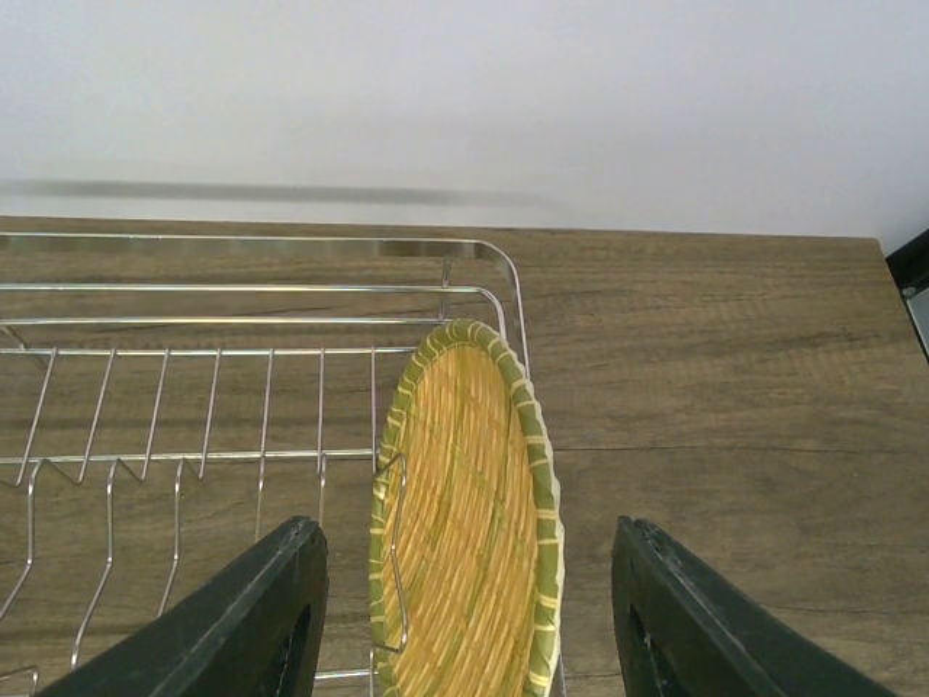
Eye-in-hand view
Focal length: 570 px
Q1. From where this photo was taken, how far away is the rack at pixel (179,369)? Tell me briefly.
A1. Its depth is about 34.8 cm.

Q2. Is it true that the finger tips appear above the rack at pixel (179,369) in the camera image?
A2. No.

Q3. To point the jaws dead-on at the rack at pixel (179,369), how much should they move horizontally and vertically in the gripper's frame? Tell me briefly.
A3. You'd move 17.9 cm left and 8.8 cm down.

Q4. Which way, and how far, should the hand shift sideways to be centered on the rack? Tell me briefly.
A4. I'd say 17.9 cm left.

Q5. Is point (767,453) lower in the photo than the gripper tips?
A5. No.

